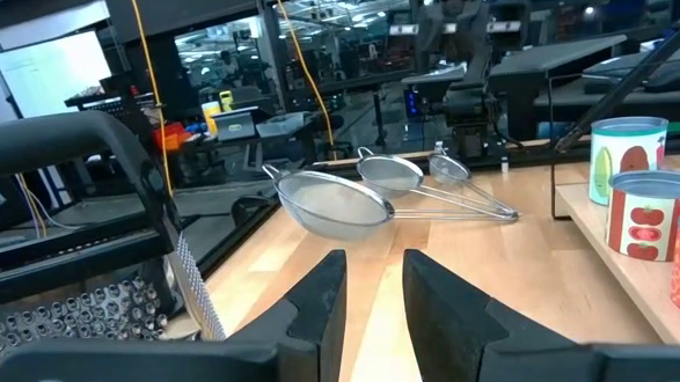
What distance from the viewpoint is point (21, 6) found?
11.090 ft

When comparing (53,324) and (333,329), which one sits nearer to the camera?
(333,329)

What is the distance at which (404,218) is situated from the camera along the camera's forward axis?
574mm

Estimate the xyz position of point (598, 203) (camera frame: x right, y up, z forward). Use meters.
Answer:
(0.287, -0.014, 0.415)

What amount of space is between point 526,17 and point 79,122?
1.684ft

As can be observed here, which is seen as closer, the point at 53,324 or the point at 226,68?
the point at 53,324

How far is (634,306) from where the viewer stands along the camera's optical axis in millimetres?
322

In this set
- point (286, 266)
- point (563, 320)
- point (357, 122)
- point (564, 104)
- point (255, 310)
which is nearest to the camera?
point (563, 320)

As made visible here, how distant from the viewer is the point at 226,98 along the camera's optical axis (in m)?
2.57

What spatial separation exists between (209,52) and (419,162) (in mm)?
3202

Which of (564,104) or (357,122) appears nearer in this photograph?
(564,104)

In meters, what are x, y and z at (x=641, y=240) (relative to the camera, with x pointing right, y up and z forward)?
(0.247, -0.040, 0.305)

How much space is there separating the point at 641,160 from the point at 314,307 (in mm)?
437

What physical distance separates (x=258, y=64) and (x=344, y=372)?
3470 mm

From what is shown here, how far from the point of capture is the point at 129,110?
2486 mm

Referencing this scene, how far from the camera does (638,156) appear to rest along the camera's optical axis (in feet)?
1.23

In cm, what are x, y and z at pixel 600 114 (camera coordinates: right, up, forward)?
(44.5, 13.1, 63.9)

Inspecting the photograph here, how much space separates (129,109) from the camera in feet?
8.16

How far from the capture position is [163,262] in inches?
8.47

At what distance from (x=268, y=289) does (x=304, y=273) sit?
4.9 centimetres

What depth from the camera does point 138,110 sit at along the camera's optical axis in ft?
8.24

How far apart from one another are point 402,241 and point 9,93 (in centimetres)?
448.7

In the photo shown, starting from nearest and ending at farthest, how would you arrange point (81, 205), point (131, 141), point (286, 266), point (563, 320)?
1. point (131, 141)
2. point (563, 320)
3. point (286, 266)
4. point (81, 205)
